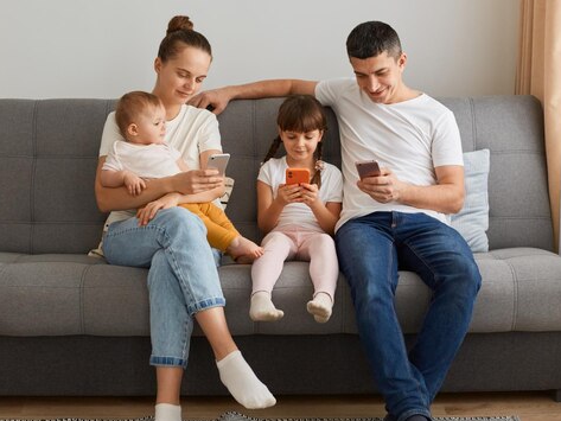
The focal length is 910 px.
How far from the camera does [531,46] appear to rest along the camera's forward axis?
11.0 feet

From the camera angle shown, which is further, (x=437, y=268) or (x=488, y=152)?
(x=488, y=152)

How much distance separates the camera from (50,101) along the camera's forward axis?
10.3 ft

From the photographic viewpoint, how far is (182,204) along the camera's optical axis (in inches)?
107

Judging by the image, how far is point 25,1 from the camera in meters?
3.53

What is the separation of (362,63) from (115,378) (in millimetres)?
1191

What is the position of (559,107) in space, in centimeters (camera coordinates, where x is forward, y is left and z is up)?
(306, -93, 34)

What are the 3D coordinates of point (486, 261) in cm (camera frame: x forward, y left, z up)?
(273, -61, -15)

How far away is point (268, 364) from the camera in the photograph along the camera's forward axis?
2.65 m

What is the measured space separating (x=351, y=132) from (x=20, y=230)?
3.79 ft

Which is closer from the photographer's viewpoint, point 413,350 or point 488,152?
point 413,350

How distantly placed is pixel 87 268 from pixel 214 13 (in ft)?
4.39

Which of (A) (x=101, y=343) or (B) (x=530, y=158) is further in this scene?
(B) (x=530, y=158)

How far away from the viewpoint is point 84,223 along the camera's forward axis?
3.05m

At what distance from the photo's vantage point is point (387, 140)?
2863 mm

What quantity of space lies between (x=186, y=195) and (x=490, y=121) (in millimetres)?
1118

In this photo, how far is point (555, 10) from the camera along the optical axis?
3.01 metres

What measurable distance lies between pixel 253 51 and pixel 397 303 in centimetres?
142

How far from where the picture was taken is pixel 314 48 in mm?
3572

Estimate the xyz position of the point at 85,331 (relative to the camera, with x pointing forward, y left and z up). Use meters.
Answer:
(2.57, 0.55, -0.34)

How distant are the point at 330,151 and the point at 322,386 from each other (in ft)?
2.74
